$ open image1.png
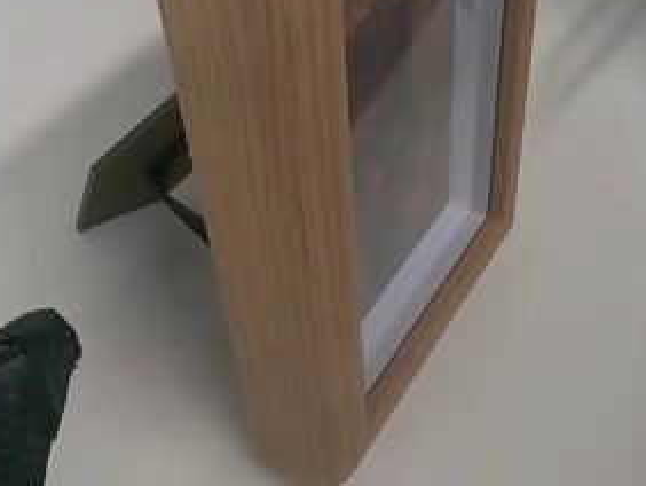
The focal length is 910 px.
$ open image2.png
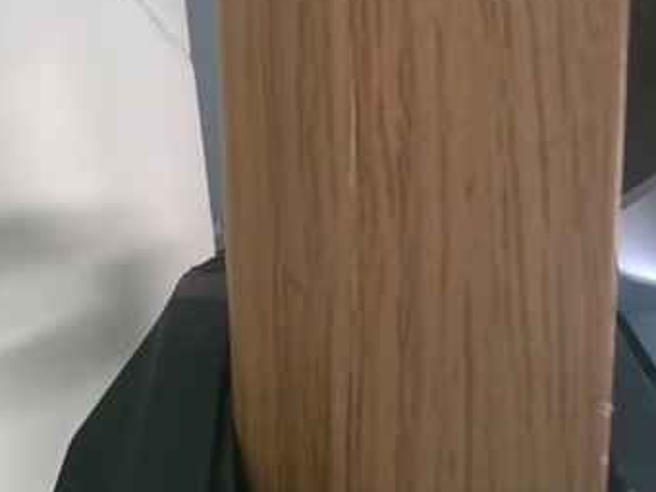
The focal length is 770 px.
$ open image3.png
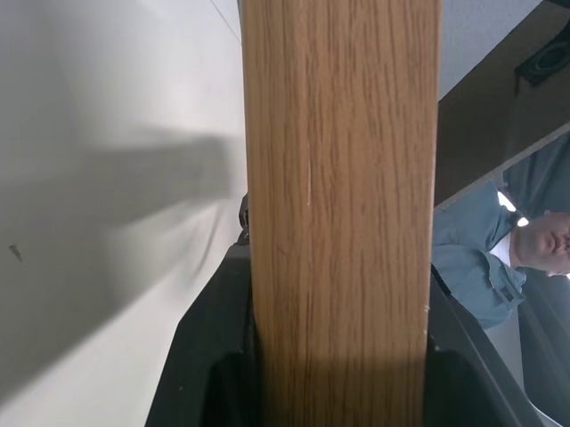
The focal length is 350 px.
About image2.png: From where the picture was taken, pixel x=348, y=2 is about 0.054 m away.
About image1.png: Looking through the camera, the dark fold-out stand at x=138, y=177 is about 0.251 m away.
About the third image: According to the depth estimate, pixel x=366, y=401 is 0.058 m from the camera.
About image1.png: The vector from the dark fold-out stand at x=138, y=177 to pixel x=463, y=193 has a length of 0.095 m.
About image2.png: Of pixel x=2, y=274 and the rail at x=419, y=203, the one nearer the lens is the rail at x=419, y=203.
